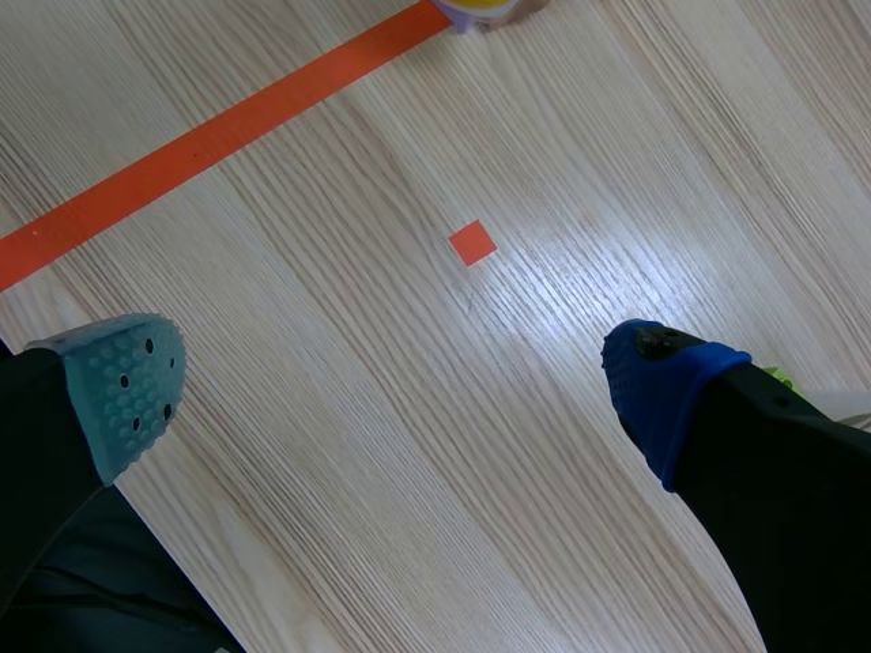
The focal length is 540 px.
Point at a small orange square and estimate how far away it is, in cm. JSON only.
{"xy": [472, 244], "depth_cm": 29.2}
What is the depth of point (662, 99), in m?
0.325
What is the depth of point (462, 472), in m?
0.280
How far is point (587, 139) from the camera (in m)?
0.312
